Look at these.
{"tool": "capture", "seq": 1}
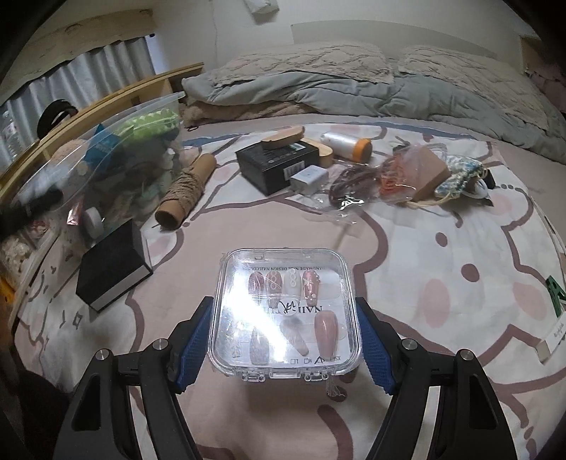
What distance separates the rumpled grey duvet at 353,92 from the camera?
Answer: 52.9 cm
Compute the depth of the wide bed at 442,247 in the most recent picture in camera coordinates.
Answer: 19.0 cm
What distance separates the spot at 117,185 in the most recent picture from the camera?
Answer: 28.2 cm
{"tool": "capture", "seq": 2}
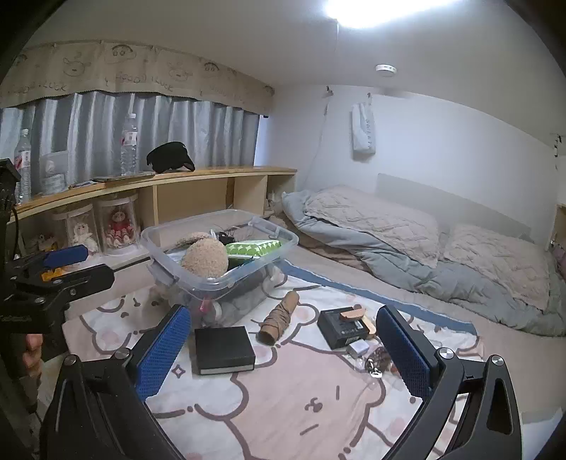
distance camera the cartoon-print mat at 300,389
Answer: 35.2 cm
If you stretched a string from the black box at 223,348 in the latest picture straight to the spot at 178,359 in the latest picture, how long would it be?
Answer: 10.7 cm
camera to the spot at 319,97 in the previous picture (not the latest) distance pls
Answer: 57.3 cm
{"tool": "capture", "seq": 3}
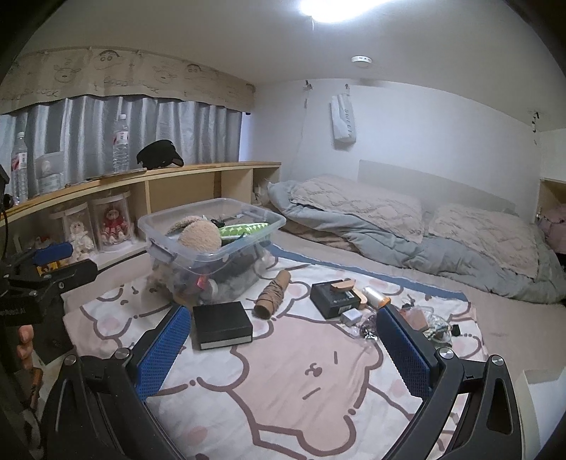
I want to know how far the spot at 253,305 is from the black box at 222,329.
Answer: 16.5 cm
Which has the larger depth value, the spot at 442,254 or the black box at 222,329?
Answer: the spot at 442,254
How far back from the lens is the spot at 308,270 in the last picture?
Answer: 70.2 cm
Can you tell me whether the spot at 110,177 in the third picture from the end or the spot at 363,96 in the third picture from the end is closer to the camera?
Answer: the spot at 110,177 in the third picture from the end
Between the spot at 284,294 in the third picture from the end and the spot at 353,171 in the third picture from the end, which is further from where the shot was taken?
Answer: the spot at 353,171 in the third picture from the end
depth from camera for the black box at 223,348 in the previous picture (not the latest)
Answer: 37.9 cm
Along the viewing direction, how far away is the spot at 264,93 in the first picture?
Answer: 60.9 cm
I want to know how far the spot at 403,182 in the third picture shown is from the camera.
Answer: 115.4 cm
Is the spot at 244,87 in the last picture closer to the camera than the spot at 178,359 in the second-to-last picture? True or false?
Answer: false
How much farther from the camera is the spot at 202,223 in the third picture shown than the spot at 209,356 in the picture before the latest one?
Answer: 12.4 cm
